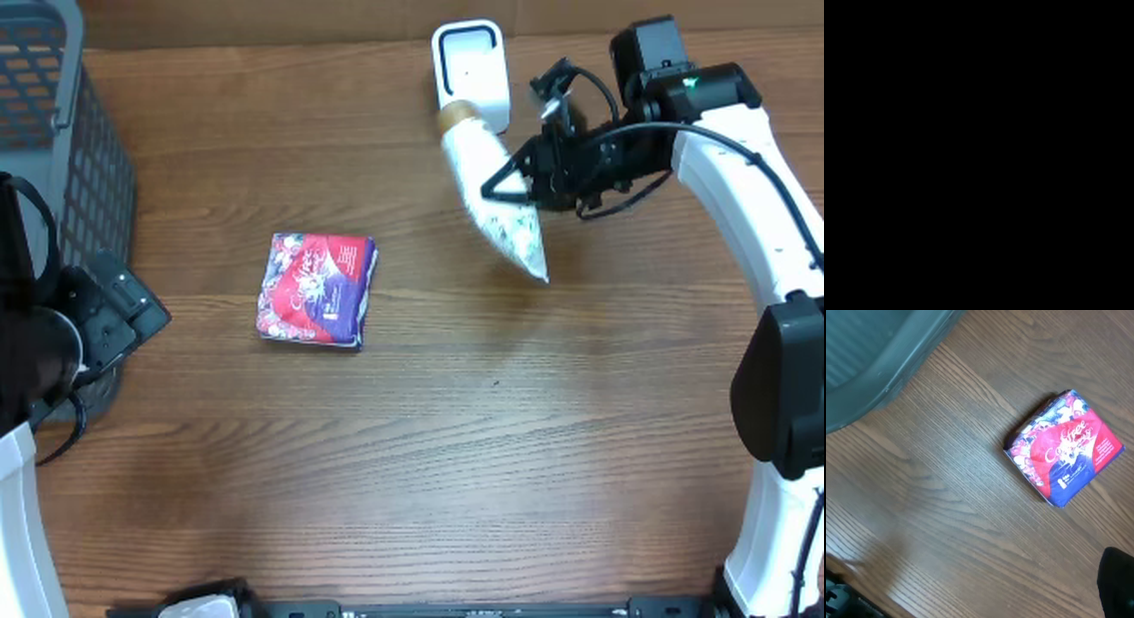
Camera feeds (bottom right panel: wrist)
### How much approach distance remains between the fingertips and the grey basket at (846, 405), in centimeters? Use a full sentence.
The grey basket at (846, 405) lies ahead of the gripper tips, along the gripper axis, by 10.8 cm.

### To aim at the grey basket at (846, 405), where should the TCP go, across and up or down, in centimeters? Use a full sentence.
In the plane perpendicular to the gripper's axis, the tool must move to align with the grey basket at (846, 405) by 6.6 cm left and 2.8 cm up.

